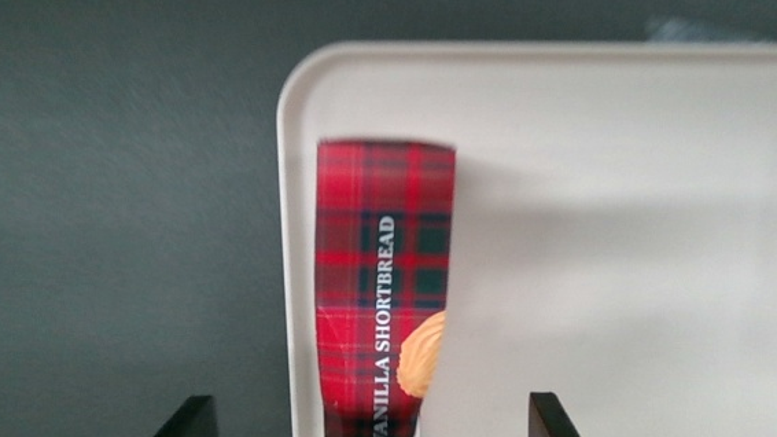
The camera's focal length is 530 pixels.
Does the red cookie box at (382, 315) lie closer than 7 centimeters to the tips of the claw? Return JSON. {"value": true}
